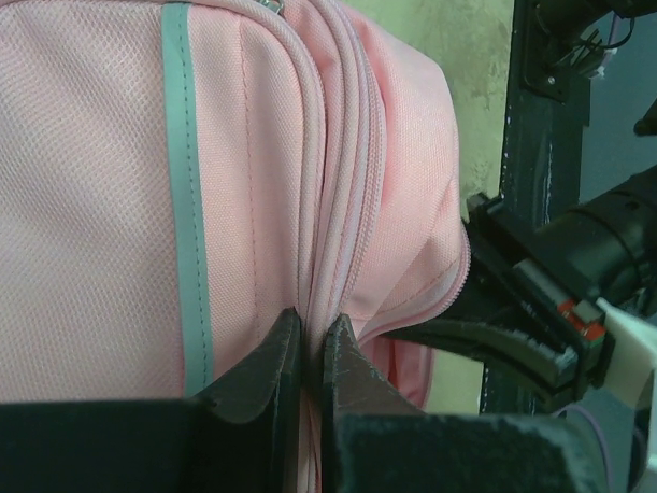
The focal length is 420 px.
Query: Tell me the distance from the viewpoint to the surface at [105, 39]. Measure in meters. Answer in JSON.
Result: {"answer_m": 0.139}
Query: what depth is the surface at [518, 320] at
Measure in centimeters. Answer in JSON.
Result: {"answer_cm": 19.5}
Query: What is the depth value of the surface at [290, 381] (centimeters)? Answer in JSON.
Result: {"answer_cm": 10.0}
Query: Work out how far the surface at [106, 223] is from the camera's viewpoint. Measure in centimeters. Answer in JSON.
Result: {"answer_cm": 14.0}
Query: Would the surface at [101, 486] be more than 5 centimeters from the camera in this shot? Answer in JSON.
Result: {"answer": false}
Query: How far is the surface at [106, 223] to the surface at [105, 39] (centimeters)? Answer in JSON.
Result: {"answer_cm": 6.0}
